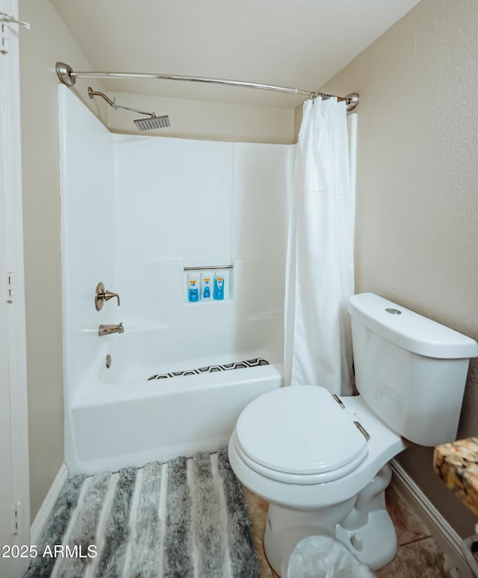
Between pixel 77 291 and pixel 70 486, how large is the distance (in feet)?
2.83

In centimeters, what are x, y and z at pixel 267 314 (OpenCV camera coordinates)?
(22, 20, 241)

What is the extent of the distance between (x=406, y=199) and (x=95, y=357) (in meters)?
1.74

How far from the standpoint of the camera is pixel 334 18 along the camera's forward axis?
4.12ft

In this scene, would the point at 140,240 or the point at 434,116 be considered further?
the point at 140,240

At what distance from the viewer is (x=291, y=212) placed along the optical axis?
5.20 feet

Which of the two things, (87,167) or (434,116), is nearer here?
(434,116)

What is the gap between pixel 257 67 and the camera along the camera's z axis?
1681 mm

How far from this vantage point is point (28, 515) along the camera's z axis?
1035 mm

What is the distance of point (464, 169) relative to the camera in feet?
3.35

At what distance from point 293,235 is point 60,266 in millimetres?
1105

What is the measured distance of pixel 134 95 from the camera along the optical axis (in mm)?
2047

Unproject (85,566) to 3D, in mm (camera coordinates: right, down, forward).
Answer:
(-534, 965, 1063)

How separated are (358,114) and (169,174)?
1.22 meters

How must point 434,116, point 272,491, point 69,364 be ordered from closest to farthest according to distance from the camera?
point 272,491
point 434,116
point 69,364

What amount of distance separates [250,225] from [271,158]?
0.50 metres

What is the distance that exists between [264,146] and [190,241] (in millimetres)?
861

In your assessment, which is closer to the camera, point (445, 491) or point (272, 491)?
point (272, 491)

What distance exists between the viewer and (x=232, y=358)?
2.34 meters

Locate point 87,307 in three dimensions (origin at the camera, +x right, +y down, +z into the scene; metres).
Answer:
(-0.79, 0.10, 1.60)

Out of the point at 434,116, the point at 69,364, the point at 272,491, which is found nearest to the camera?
the point at 272,491

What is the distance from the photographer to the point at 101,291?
70.5 inches

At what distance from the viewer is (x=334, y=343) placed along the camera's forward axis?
1.49 metres
